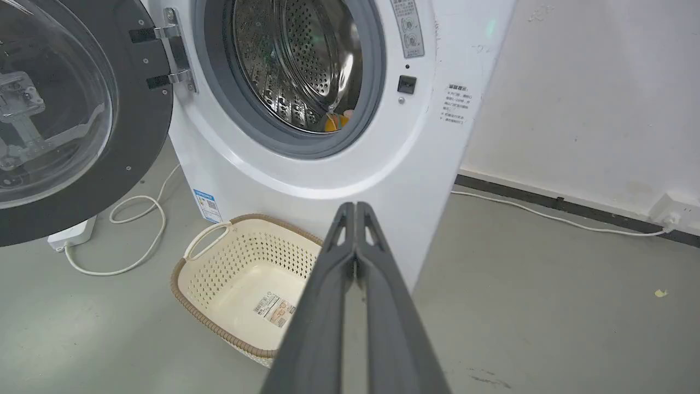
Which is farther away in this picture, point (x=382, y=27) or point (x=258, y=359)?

Point (x=258, y=359)

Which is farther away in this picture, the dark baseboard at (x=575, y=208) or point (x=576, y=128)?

The dark baseboard at (x=575, y=208)

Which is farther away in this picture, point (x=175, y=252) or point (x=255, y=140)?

Point (x=175, y=252)

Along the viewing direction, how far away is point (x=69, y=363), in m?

About 0.498 m

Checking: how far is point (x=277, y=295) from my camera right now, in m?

About 0.630 m

